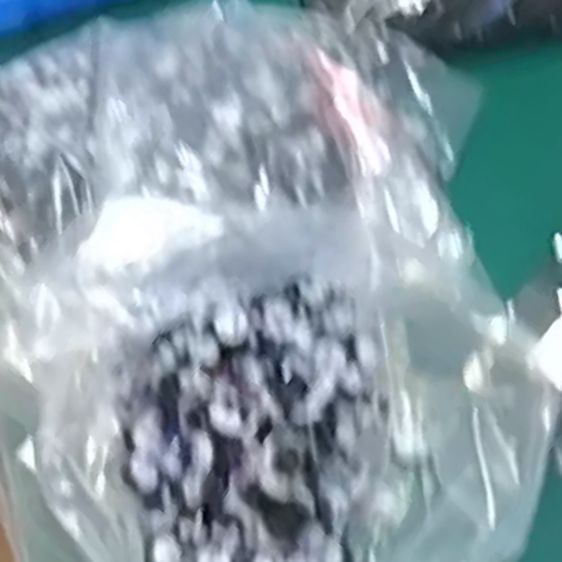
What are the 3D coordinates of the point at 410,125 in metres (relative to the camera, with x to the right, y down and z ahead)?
(0.101, -0.122, 0.729)

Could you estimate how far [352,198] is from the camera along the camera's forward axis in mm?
657

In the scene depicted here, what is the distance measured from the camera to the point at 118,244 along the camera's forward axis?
1.774ft

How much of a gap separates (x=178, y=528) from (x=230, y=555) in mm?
40

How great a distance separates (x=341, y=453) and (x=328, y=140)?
22.1 cm

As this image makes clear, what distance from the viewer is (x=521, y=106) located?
2.874ft

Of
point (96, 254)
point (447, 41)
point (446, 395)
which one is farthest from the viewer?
point (447, 41)

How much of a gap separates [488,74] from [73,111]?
0.383m

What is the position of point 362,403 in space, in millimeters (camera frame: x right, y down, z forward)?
(54, 82, 636)

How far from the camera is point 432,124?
2.480ft

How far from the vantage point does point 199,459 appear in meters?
0.589

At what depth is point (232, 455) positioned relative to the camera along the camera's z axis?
605mm

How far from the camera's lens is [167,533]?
610mm

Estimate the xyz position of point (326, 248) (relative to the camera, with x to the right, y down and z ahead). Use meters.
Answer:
(0.032, -0.023, 0.656)

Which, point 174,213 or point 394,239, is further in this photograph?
point 394,239

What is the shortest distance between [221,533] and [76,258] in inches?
7.98

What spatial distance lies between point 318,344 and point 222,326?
0.068 m

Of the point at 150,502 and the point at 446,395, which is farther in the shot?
the point at 446,395

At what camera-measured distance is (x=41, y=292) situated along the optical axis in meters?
0.536

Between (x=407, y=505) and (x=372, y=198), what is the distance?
0.210m

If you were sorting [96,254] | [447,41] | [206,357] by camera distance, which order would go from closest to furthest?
[96,254]
[206,357]
[447,41]

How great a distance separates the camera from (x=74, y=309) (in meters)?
0.539

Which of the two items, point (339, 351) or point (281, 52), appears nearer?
point (339, 351)
